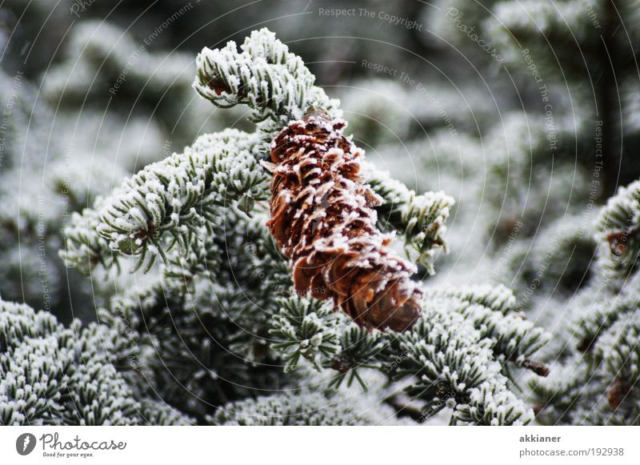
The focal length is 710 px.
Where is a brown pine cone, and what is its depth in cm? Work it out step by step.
Pixel: (337, 227)
Edges: (289, 123), (393, 330)
Apparent size = √((393 - 289)² + (330 - 123)²) = 232 px
Real size ≈ 9.3 cm
Distance = focal length × real size / apparent size = 710 × 9.3 / 232 = 28.5 cm
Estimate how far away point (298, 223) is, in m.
0.288
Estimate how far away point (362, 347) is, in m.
0.336
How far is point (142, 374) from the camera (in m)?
0.375
